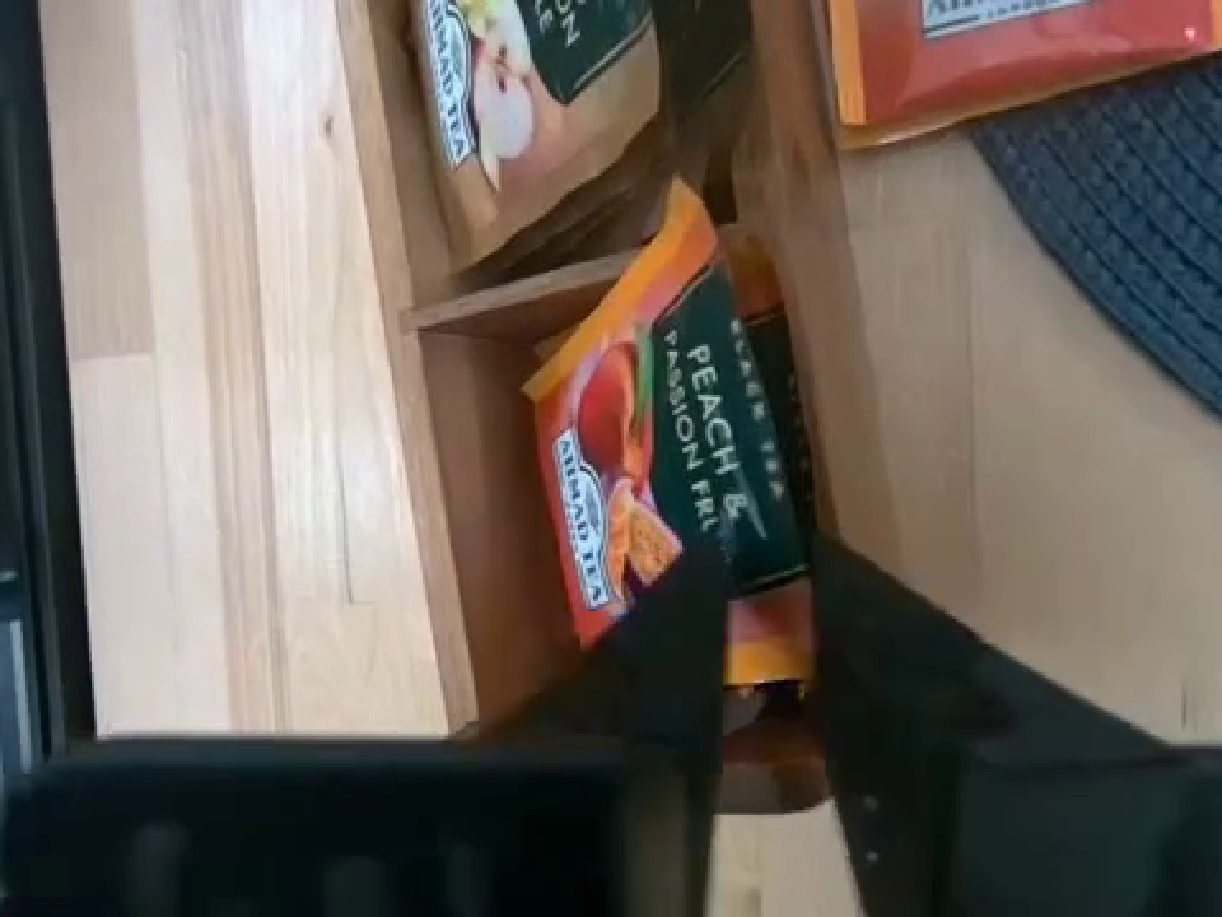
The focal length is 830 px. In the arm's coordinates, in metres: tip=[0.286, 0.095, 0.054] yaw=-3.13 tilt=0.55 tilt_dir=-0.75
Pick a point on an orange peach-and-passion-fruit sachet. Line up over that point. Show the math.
Orange peach-and-passion-fruit sachet: at (678, 485)
Going straight down, the gripper lands at: (760, 596)
Error right in the picture ≈ -0.011 m
Error up in the picture ≈ 0.014 m
Picture right, in the arm's axes = (cos(yaw), sin(yaw)) = (cos(-3.13), sin(-3.13)) = (-1.000, -0.012)
Picture up, in the arm's axes = (-sin(yaw), cos(yaw)) = (0.012, -1.000)
Move = error right × picture right + error up × picture up = -0.011 × (-1.000, -0.012) + 0.014 × (0.012, -1.000) = (0.011, -0.014) m
Goal = tip + move = (0.286, 0.095) + (0.011, -0.014) = (0.297, 0.081) m
Length of the move = √(0.011² + (-0.014)²) = 0.018 m
Lined up before moving (within 0.02 m)? 0.018 < 0.02, so yes
